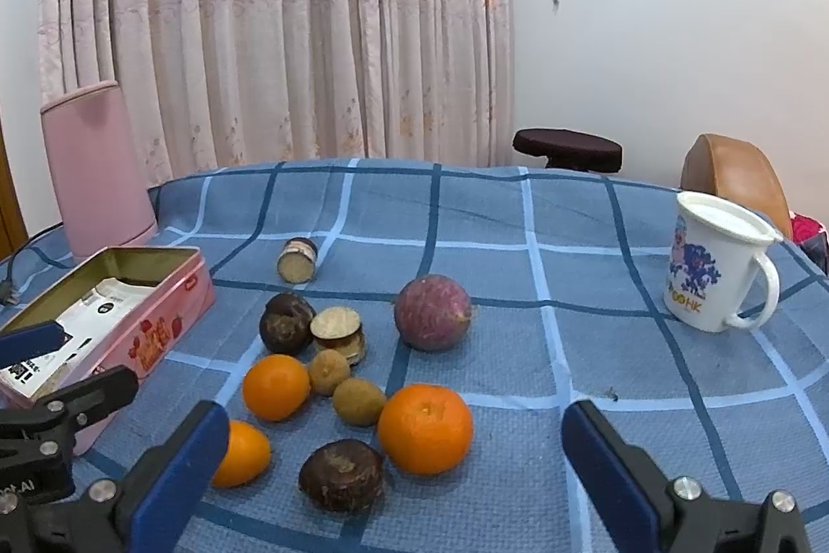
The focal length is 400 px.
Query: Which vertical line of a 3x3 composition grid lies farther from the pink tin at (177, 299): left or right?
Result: right
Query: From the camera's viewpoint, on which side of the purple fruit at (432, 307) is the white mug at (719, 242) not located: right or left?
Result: left
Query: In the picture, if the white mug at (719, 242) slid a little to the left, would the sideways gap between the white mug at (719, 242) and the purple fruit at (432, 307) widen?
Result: no
